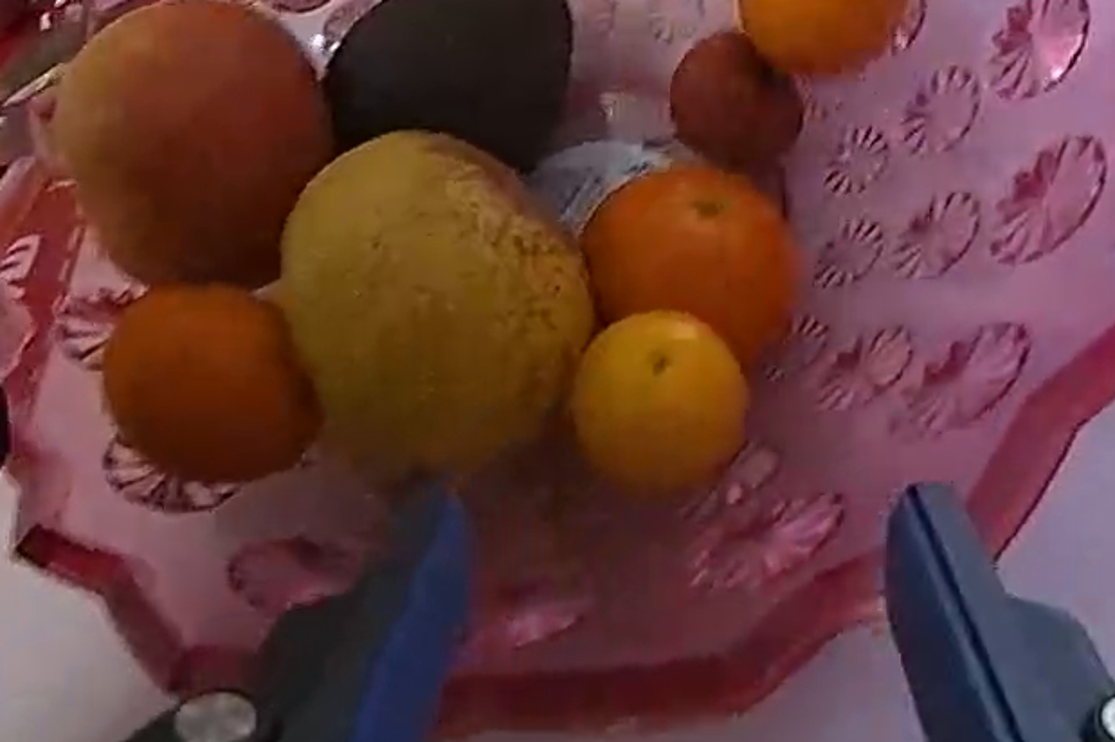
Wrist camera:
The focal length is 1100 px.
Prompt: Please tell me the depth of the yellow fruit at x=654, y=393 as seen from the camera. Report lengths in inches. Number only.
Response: 7.4

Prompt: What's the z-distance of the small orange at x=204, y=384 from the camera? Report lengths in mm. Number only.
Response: 187

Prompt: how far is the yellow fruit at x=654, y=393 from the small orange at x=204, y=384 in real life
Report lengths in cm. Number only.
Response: 8.2

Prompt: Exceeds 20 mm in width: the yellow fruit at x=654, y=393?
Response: Yes.

